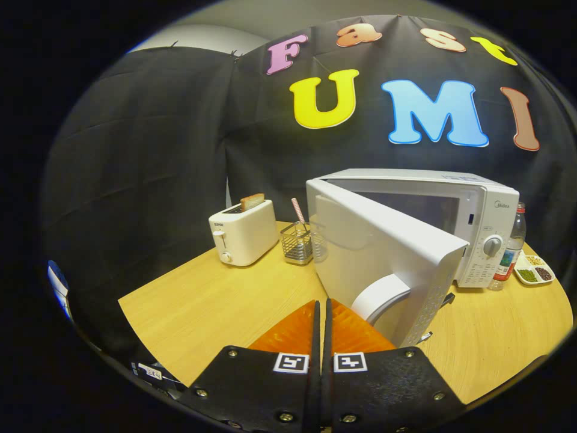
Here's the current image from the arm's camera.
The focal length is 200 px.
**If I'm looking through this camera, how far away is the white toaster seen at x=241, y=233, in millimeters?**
Its depth is about 511 millimeters.

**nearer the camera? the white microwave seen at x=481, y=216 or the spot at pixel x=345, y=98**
It looks like the white microwave seen at x=481, y=216 is nearer.

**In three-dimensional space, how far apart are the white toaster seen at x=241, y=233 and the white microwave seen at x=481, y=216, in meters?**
About 0.530 meters.

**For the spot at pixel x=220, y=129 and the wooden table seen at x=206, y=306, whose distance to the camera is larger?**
I think the spot at pixel x=220, y=129.

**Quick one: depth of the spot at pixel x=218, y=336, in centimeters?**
I'd estimate 27.9 centimeters.

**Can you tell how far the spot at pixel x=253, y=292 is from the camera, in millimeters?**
Close to 411 millimeters.

